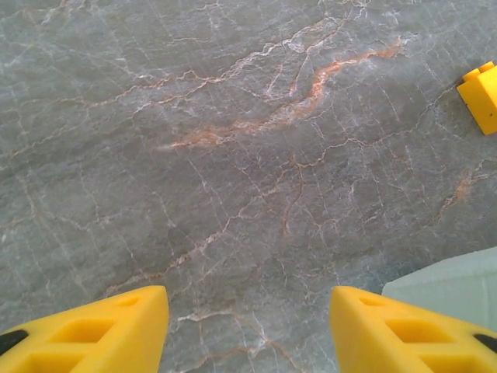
Input: In the gripper's own frame, what is the left/right and up/down move toward the little orange block at (x=478, y=88)? (Unit: inches) Tell me briefly.
Output: 5.9 in right and 1.7 in up, roughly.
Input: How far is the little orange block at (x=478, y=88) in front of your fingers, counting only the direction they point? (Unit: inches) Tell me briefly.
Output: The little orange block at (x=478, y=88): 5.5 in.
